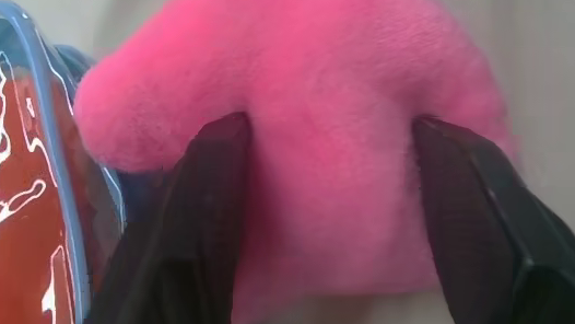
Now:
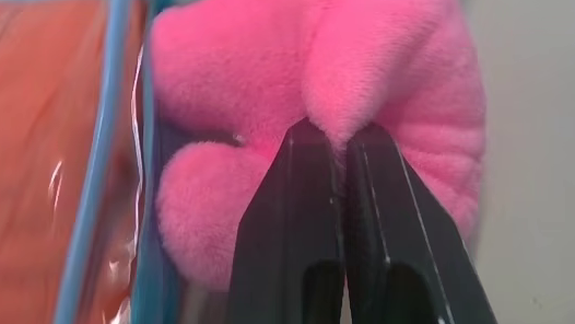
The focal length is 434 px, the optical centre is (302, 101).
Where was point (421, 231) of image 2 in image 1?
on the gripper
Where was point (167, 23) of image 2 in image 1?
moved
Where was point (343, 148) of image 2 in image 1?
moved
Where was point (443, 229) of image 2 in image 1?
on the gripper
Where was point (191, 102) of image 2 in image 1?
moved
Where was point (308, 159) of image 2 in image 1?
on the gripper
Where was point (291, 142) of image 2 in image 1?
on the gripper
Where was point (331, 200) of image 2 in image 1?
on the gripper
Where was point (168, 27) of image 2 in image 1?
moved
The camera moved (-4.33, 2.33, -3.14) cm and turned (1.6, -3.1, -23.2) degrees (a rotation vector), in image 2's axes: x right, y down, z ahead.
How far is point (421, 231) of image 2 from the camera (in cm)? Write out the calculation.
In image 1: it moves with the camera, so can't triangulate
Depth by eye ≈ 6.2 cm
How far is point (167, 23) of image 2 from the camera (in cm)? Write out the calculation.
In image 1: it moved, so can't triangulate
Depth by eye ≈ 11.3 cm
